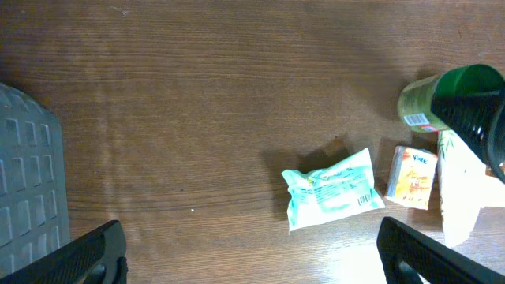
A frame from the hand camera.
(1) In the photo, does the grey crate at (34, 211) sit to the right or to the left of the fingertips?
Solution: Left.
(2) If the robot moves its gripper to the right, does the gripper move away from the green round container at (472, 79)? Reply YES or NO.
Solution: NO.
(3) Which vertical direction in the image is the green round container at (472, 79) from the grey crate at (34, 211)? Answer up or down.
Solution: Up.
